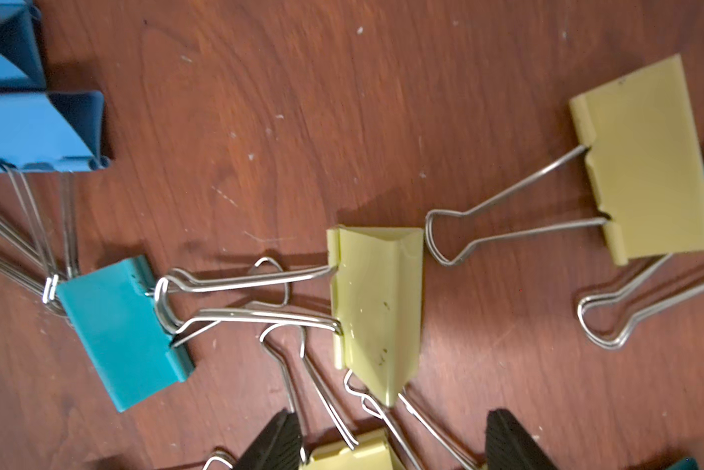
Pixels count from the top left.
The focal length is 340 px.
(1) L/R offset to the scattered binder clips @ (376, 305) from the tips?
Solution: left by 7 mm
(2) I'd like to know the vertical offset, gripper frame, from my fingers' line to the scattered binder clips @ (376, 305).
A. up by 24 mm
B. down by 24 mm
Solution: A
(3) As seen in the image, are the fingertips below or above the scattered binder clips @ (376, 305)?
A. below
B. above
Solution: A
